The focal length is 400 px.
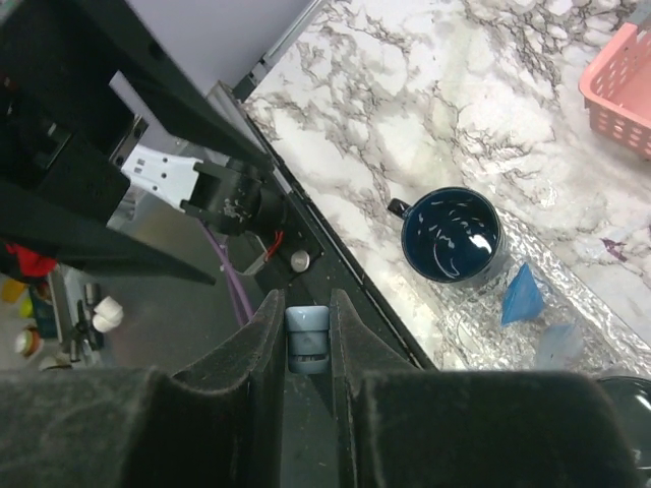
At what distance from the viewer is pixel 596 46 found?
405mm

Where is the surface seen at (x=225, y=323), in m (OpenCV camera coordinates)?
(-0.154, 0.115, 0.595)

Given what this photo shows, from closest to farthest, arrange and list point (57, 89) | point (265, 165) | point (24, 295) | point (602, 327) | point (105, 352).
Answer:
point (57, 89) < point (265, 165) < point (602, 327) < point (105, 352) < point (24, 295)

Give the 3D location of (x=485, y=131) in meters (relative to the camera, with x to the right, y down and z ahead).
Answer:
(0.178, -0.130, 0.449)

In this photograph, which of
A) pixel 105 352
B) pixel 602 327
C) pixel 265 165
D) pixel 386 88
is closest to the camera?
pixel 265 165

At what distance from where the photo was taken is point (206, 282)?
20.9 centimetres

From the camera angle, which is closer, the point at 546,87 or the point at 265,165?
the point at 265,165

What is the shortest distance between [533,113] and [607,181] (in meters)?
0.10

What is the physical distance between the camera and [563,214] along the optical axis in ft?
1.30

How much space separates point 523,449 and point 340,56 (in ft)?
2.03

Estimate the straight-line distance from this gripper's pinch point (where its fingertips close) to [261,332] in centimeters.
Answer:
5.0

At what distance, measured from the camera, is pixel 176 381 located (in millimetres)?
41

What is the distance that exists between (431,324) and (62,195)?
0.37 meters

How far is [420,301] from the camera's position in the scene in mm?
455

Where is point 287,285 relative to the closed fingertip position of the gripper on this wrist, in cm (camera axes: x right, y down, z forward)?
(-5.1, 3.3, 40.2)

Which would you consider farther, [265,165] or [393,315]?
[393,315]

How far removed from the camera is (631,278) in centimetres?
35.9

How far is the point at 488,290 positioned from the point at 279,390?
0.37 metres

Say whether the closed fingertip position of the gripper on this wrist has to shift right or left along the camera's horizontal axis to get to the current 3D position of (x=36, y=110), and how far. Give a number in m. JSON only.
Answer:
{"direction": "left", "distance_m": 0.130}

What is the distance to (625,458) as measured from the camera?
30 mm

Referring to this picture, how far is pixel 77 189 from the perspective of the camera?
0.679ft

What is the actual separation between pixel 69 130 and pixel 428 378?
21.9 cm

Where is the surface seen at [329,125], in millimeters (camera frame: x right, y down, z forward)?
(1, -172, 564)

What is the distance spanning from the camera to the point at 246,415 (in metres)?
0.06

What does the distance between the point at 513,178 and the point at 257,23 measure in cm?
48.4

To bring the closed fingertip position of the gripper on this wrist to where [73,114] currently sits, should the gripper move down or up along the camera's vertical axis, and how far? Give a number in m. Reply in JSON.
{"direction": "up", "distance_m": 0.084}

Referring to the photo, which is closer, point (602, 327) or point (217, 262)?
point (602, 327)
